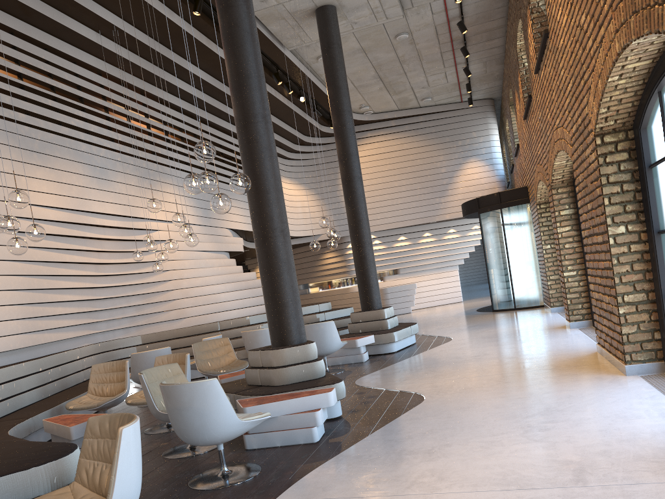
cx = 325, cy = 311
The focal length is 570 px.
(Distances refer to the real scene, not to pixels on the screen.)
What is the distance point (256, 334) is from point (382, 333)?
6.69ft

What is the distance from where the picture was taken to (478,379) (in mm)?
6172

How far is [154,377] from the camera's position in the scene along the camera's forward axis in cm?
521

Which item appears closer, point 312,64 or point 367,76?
point 312,64

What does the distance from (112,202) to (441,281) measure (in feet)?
41.7

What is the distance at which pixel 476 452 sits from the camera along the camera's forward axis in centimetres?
380

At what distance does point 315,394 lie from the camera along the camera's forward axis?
483 centimetres

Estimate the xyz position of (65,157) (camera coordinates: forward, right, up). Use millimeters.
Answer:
(8105, -3680, 2178)

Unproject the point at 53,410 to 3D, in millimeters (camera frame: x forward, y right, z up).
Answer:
(6573, -3126, -1141)

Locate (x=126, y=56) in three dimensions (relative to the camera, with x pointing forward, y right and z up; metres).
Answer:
(9.32, -3.24, 4.14)

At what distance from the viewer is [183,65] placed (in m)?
10.4

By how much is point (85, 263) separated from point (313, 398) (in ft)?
18.2

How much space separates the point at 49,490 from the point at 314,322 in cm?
863

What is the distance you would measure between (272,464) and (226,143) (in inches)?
423

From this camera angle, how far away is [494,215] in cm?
1342

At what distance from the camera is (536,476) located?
127 inches

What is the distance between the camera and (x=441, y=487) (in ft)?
10.8

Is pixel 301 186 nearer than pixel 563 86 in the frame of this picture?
No

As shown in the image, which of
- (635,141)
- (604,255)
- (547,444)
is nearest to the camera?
(547,444)

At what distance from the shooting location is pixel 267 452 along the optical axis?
4627 millimetres

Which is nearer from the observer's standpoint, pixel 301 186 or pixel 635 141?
pixel 635 141

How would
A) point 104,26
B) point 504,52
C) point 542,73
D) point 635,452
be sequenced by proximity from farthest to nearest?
point 504,52
point 104,26
point 542,73
point 635,452

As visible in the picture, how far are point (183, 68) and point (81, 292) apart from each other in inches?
183
